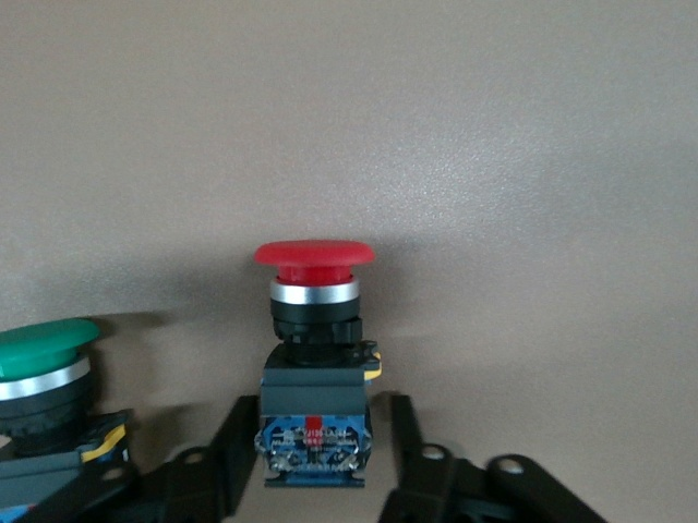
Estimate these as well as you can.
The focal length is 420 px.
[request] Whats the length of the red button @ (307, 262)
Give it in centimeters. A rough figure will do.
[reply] At its longest, the red button @ (307, 262) measures roughly 4cm.
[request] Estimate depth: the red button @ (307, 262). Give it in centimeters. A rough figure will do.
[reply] In camera coordinates, the red button @ (307, 262) has a depth of 14cm.
